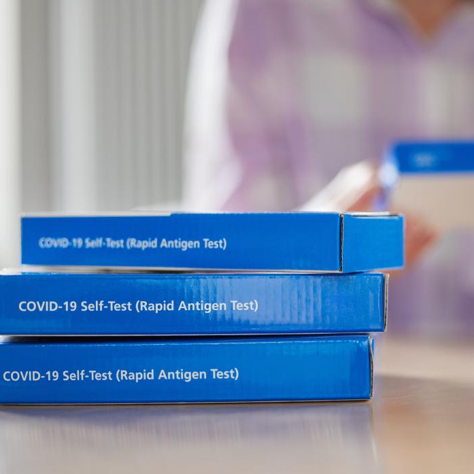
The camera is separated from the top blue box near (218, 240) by 557 mm.
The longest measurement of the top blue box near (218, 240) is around 167 mm.
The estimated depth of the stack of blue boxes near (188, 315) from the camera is 554 mm.
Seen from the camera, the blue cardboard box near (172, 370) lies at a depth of 554 mm.
